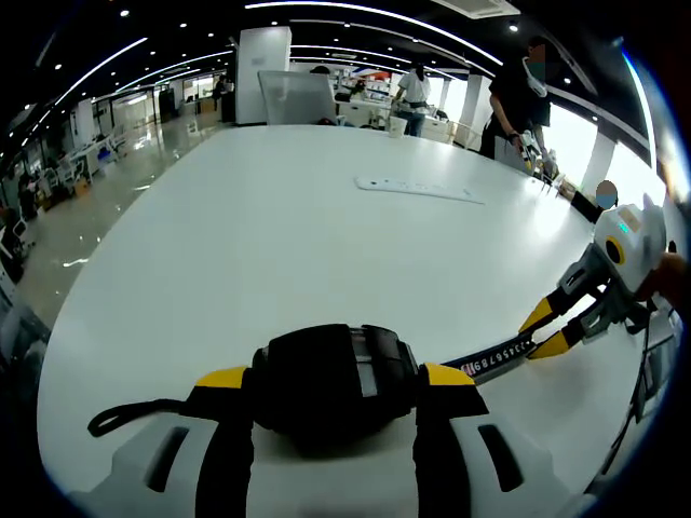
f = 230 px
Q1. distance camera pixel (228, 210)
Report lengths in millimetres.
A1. 301mm

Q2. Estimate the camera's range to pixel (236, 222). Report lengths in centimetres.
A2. 28.1cm

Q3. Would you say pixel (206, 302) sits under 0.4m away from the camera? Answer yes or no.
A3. yes

